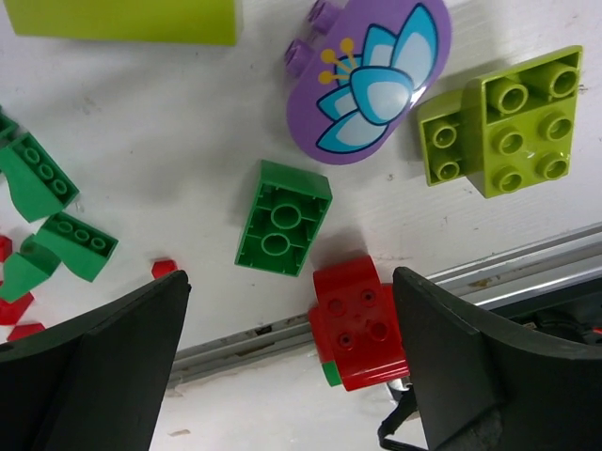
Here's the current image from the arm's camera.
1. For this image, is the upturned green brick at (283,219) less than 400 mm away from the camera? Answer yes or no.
yes
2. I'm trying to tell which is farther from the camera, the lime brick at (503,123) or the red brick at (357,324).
the red brick
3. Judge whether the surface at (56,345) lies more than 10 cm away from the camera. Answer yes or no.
no
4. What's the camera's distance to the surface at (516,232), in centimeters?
20.4 cm
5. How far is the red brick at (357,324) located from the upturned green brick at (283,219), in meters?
0.061 m
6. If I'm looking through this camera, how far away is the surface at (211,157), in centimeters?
16.6 cm
